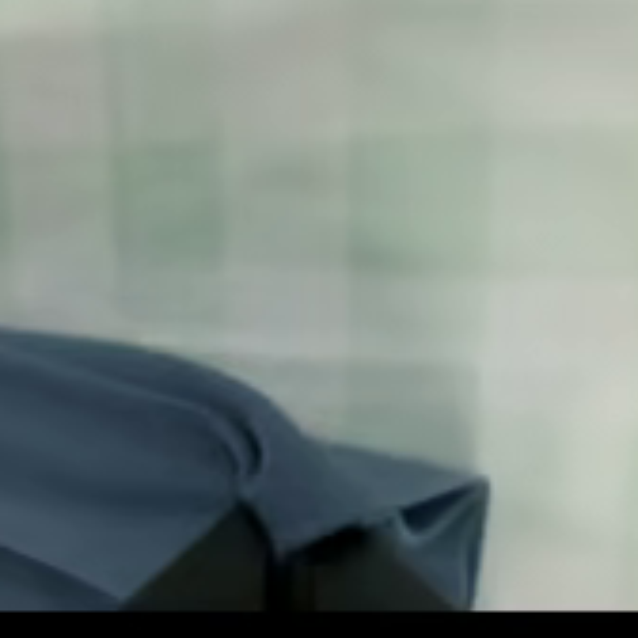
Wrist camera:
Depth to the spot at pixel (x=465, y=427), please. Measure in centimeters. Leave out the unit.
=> 26.3
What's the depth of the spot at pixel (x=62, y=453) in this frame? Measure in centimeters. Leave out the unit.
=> 28.3
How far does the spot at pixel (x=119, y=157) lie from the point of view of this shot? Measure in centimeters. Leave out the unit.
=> 28.3
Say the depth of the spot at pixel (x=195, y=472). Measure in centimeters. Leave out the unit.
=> 27.4
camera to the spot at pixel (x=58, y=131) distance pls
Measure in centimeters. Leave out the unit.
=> 28.9
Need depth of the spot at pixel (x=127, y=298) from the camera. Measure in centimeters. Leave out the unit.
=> 29.3
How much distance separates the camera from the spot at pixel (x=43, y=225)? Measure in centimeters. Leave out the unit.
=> 29.8
